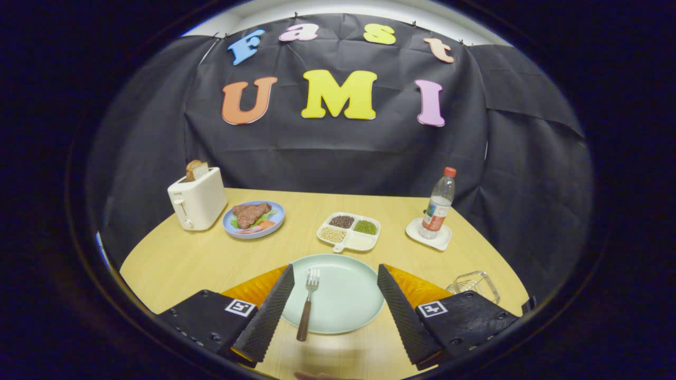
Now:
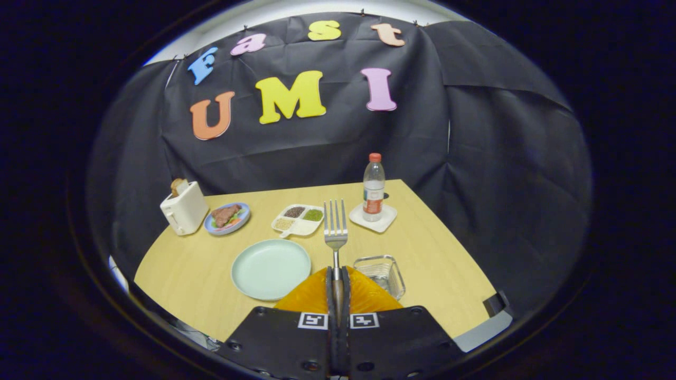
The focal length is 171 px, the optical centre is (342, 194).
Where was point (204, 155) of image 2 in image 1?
[230, 141]
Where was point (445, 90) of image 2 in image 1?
[486, 113]
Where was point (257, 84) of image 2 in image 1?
[306, 74]
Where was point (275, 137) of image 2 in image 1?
[316, 134]
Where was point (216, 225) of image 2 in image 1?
[239, 225]
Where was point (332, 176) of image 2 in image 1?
[370, 185]
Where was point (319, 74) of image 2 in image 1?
[373, 76]
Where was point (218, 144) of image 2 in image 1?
[249, 132]
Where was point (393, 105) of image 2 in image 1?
[442, 121]
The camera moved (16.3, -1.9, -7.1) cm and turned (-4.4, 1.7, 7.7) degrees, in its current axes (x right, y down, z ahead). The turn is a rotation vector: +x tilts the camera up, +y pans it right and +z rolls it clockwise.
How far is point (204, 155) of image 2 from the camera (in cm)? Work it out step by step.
Same point in image 1: (230, 141)
Lens distortion: too large to triangulate
Depth ≈ 72.4 cm
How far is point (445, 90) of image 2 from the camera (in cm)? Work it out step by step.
Same point in image 1: (486, 113)
Lens distortion: too large to triangulate
Depth ≈ 65.7 cm
